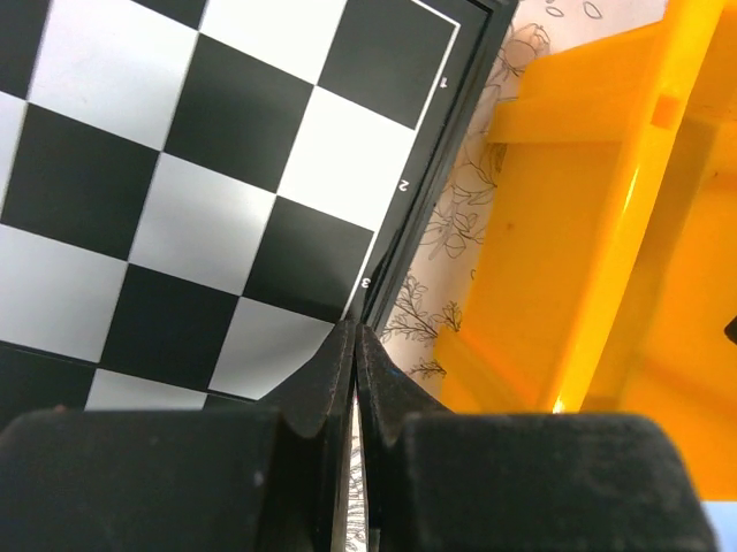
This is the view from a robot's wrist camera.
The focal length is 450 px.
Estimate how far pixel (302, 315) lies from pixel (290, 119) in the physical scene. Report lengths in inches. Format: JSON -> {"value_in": 2.5}
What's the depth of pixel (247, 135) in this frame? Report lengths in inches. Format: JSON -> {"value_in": 5.4}
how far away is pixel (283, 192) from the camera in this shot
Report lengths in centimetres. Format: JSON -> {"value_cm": 14.3}
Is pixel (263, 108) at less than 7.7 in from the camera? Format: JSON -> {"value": true}
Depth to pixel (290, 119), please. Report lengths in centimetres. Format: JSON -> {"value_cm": 13.8}
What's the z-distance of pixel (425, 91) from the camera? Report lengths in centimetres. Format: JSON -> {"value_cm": 14.5}
